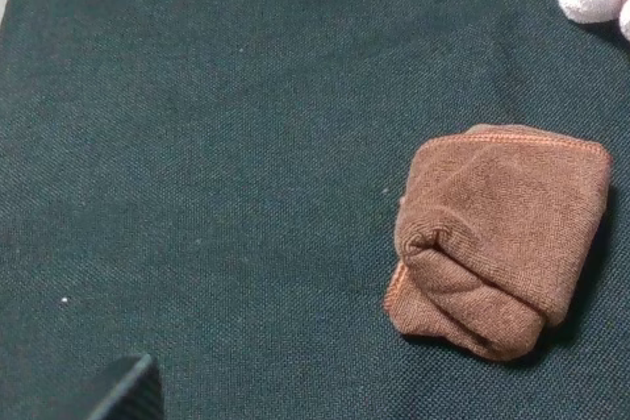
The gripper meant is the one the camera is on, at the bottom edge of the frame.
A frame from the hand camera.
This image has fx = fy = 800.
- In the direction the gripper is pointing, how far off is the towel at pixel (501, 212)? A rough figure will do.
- About 24 centimetres.
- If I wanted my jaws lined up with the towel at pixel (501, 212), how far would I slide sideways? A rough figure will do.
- Right: 6 centimetres.
